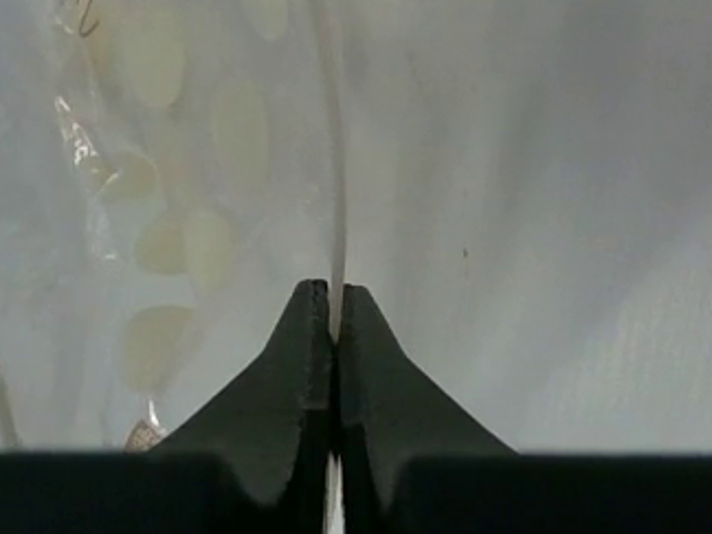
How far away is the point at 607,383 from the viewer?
212mm

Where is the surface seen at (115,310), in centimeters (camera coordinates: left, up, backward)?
(9.0, -1.6, -32.4)

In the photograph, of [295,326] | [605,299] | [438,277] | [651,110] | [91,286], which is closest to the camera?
[295,326]

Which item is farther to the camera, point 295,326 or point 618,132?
point 618,132

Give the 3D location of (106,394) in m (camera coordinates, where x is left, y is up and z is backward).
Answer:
(0.100, -0.051, -0.349)

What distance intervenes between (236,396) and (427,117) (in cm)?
13.7

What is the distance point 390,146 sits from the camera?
9.00 inches

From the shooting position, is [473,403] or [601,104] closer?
[601,104]

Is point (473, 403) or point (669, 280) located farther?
point (473, 403)

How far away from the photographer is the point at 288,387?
0.097 meters

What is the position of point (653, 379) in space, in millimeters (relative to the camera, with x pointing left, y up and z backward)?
(-69, -26, -204)

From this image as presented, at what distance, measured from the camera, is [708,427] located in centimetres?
20.0

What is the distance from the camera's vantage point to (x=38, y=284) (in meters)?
0.353

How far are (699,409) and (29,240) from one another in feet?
0.850

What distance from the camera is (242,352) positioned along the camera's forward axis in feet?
0.935

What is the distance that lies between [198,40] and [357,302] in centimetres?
14.5

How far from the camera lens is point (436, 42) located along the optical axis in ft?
0.689

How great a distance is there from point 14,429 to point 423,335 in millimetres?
257

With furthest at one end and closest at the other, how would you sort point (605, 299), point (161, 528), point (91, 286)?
point (91, 286)
point (605, 299)
point (161, 528)

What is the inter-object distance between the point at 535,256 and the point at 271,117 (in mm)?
85

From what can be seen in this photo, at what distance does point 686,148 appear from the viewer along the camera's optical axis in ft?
0.596

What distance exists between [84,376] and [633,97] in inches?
10.04

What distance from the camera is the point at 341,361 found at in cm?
10.8
